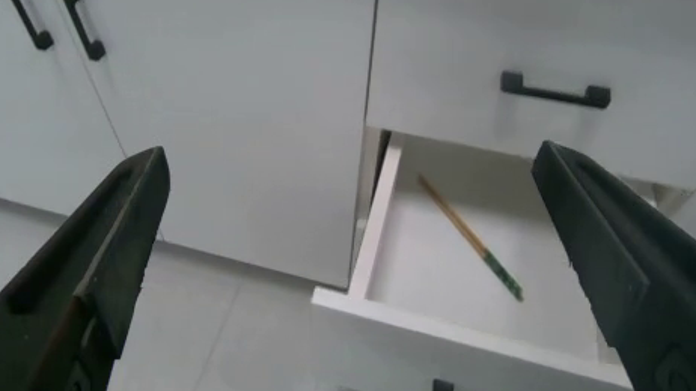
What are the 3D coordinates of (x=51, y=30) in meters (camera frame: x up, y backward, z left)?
(0.211, -0.597, 0.379)

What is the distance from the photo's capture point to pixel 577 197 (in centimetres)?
11.2

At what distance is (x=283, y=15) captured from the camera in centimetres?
50.7

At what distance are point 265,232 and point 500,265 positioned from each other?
0.391 metres

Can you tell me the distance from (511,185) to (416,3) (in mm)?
408

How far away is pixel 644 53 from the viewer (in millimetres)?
458

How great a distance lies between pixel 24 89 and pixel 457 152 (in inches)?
26.70

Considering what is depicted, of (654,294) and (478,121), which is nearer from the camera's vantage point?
(654,294)

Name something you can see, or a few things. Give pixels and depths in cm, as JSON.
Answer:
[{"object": "drawer", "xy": [368, 260], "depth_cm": 53.1}, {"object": "wooden chopstick", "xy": [470, 238], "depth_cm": 72.2}]

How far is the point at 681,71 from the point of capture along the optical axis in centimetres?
46.3

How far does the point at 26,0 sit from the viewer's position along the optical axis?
1.836ft

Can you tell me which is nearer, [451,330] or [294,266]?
[451,330]

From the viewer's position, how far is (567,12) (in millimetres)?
443

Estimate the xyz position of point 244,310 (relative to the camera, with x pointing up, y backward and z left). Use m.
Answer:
(-0.239, -1.021, 0.218)

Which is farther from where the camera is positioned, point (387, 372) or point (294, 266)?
point (294, 266)

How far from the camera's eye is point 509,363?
0.455 meters

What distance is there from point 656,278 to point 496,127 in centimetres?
49.7

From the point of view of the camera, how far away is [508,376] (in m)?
0.475
